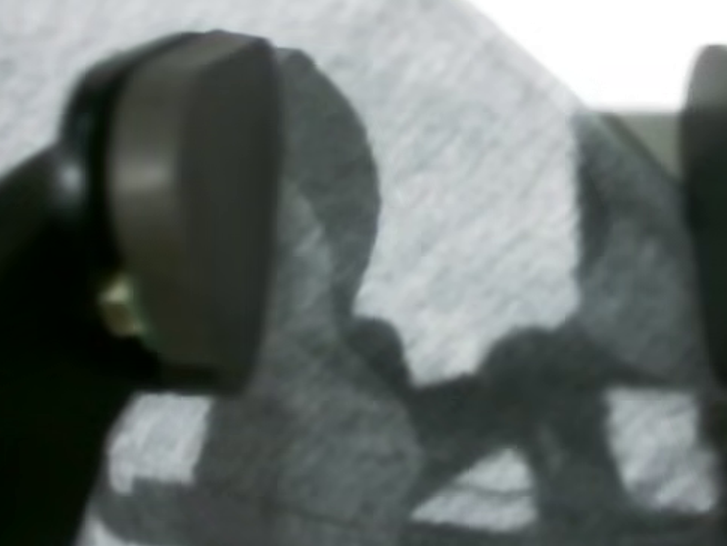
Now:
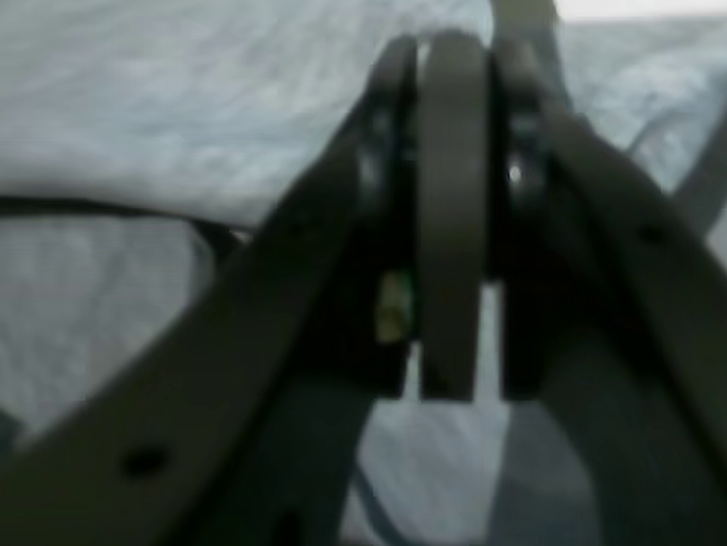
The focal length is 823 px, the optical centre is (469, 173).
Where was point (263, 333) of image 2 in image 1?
on the gripper
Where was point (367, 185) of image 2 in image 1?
on the gripper
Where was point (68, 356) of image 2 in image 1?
out of view
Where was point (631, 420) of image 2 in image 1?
on the gripper
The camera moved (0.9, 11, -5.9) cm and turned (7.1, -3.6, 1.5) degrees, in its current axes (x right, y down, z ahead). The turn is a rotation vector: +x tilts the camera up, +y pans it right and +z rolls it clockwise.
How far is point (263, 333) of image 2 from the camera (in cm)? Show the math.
In image 1: it moves with the camera, so can't triangulate
Depth ≈ 7.0 cm
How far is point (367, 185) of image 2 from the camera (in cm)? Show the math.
In image 1: it moves with the camera, so can't triangulate
Depth ≈ 9.2 cm
